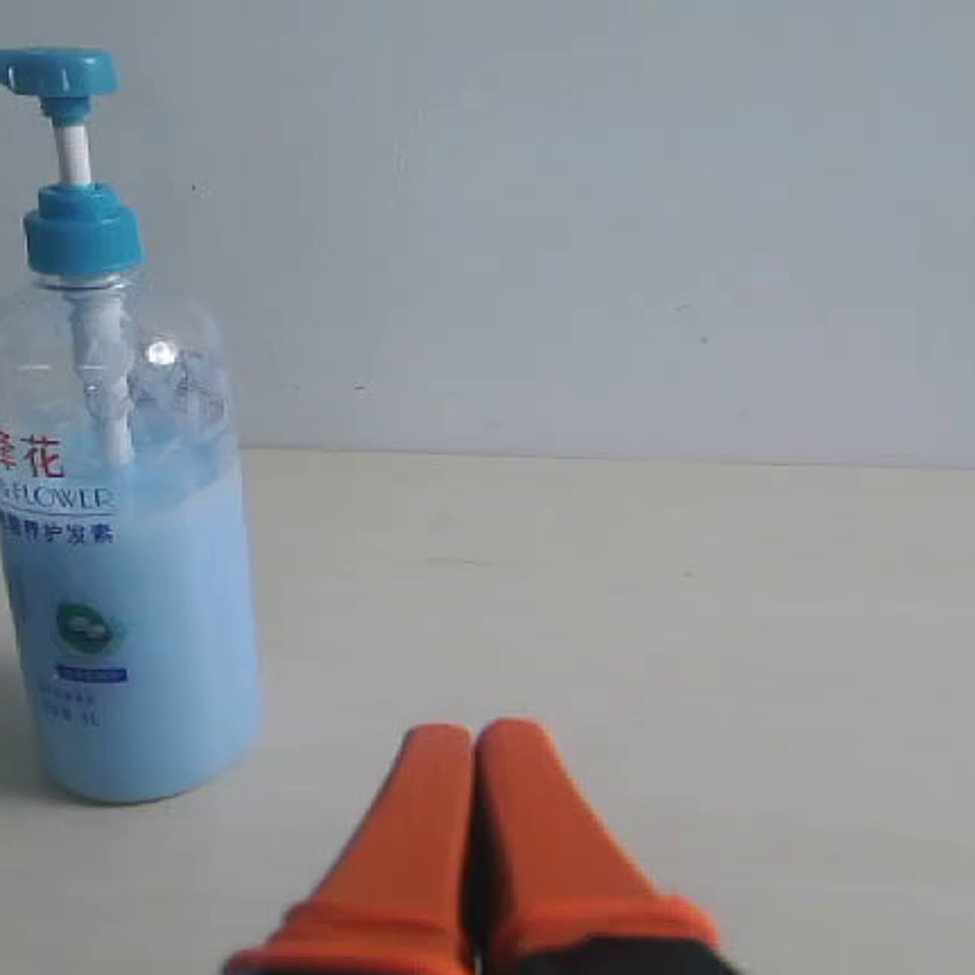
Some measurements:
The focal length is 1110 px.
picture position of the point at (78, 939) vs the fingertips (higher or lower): Lower.
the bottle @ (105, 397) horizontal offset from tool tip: 113 millimeters left.
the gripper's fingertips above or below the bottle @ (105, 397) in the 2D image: Below.
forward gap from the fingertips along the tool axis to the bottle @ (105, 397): 250 millimeters.
